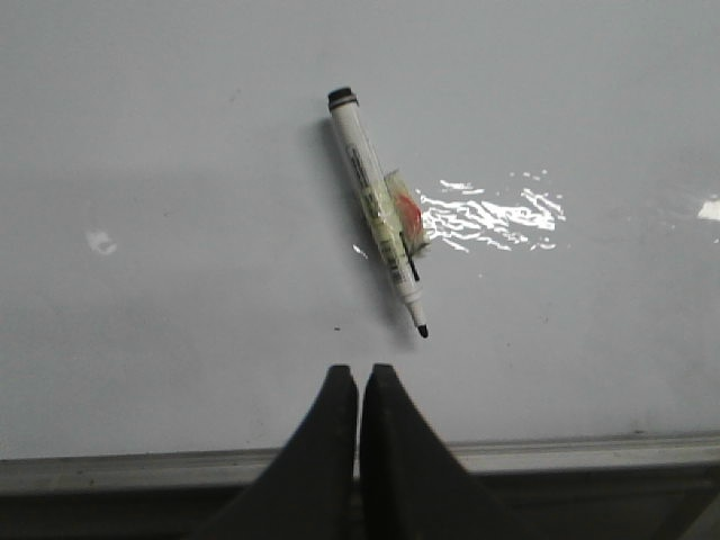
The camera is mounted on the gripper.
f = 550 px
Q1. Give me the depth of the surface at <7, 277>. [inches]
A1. The distance between the lens and the surface at <7, 277> is 11.4 inches.

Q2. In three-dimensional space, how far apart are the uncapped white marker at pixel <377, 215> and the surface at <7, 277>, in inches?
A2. As the crow flies, the uncapped white marker at pixel <377, 215> to the surface at <7, 277> is 7.7 inches.

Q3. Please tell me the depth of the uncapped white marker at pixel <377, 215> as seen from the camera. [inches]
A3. From the viewpoint of this photo, the uncapped white marker at pixel <377, 215> is 10.8 inches away.

